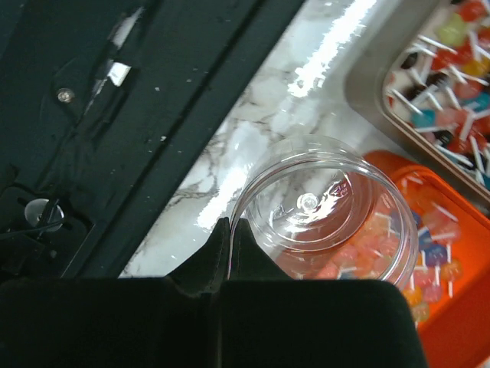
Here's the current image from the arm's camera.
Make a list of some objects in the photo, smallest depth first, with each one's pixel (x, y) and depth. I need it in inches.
metal tray: [365, 83], 7.7 in
lollipop: [453, 33], 8.4 in
lollipop: [412, 58], 8.5 in
lollipop: [471, 90], 8.9 in
lollipop: [444, 138], 9.2 in
lollipop: [434, 219], 10.3 in
lollipop: [450, 232], 10.6 in
lollipop: [364, 264], 10.6 in
lollipop: [436, 254], 10.9 in
orange plastic tray: [456, 333], 11.2 in
lollipop: [423, 276], 11.2 in
lollipop: [451, 271], 11.2 in
lollipop: [413, 296], 11.5 in

